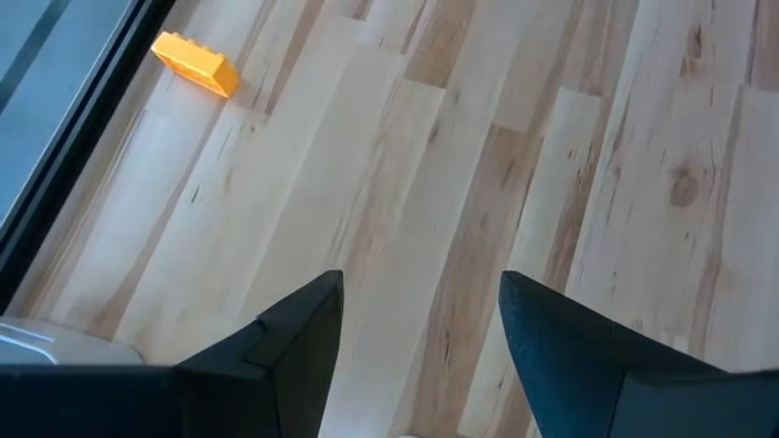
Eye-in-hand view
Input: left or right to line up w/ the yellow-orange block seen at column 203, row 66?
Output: left
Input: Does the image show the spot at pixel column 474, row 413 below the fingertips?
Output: Yes.
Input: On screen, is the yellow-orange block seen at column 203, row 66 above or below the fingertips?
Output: In the picture, the yellow-orange block seen at column 203, row 66 is above the fingertips.
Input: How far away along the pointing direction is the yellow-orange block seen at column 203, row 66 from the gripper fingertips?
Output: 24.6 centimetres in the pointing direction.
